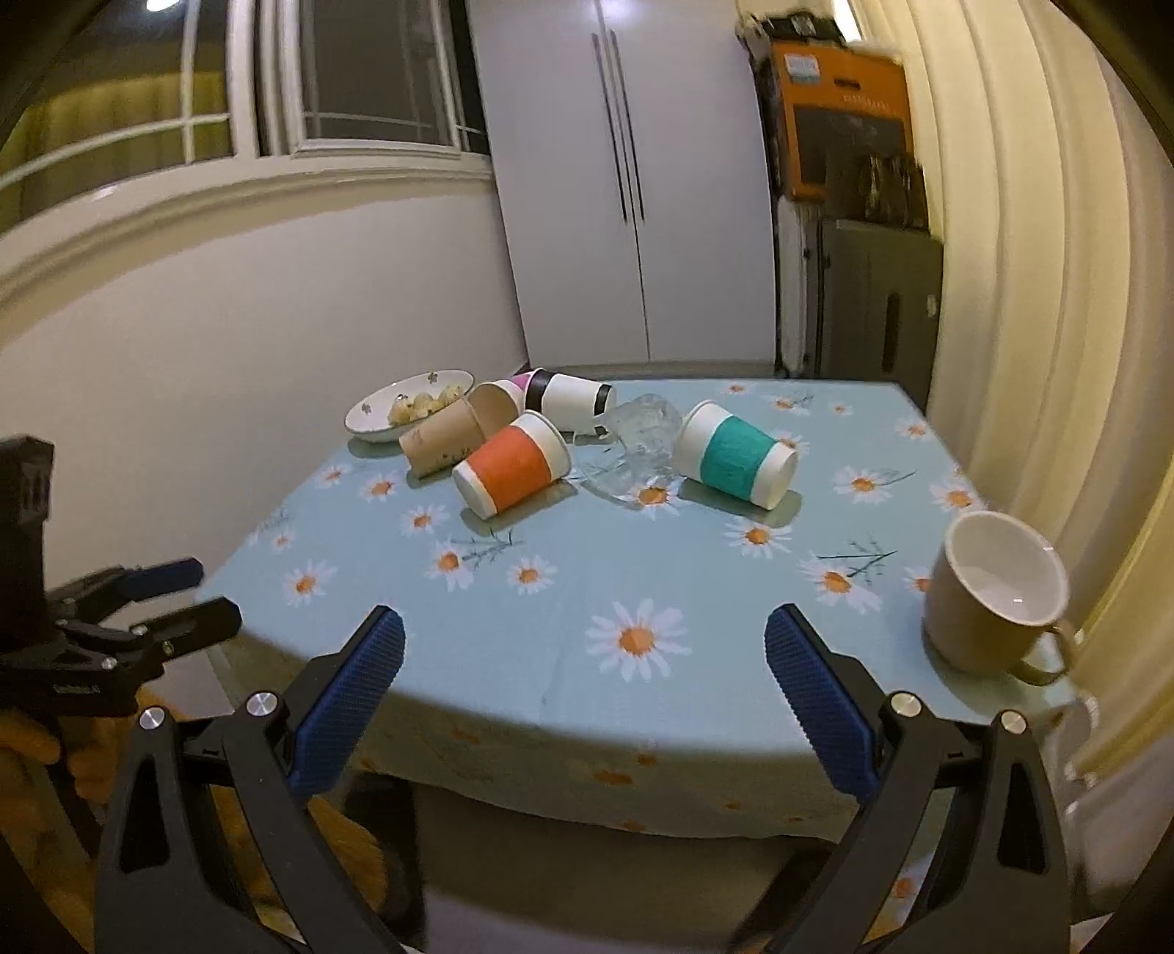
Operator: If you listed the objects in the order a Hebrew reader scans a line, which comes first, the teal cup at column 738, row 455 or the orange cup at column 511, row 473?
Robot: The teal cup.
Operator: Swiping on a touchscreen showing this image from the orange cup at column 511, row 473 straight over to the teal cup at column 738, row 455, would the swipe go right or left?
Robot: Right.
